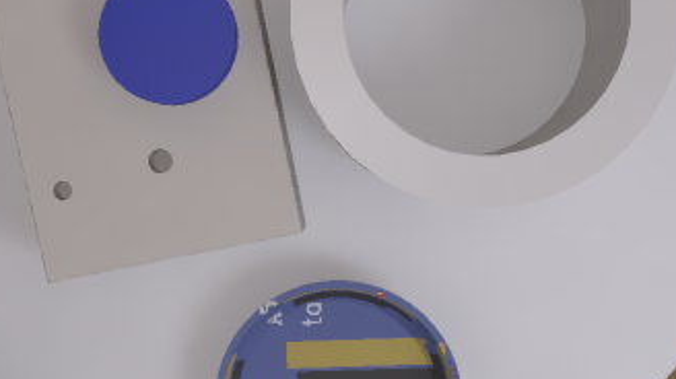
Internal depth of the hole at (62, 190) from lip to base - 0.2 inches
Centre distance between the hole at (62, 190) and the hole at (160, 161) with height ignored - 1.2 inches
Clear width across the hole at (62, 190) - 0.2 inches
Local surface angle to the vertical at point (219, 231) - 90 deg
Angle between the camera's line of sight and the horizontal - 88 deg
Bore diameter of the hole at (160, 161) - 0.3 inches
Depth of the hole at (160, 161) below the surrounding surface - 0.3 inches
